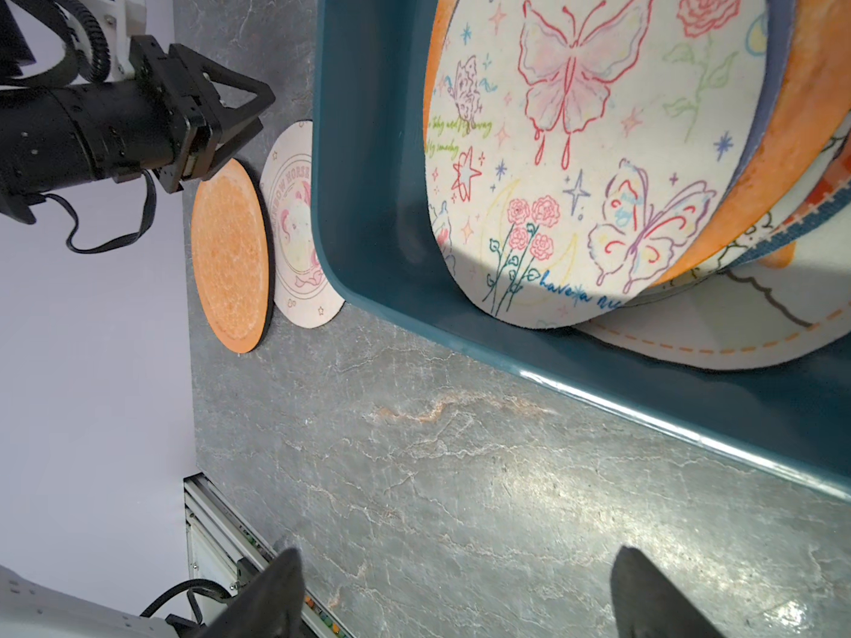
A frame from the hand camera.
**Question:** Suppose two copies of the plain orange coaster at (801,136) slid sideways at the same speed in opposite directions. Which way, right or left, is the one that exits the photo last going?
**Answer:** left

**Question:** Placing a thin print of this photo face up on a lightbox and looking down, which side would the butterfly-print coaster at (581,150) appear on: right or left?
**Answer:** right

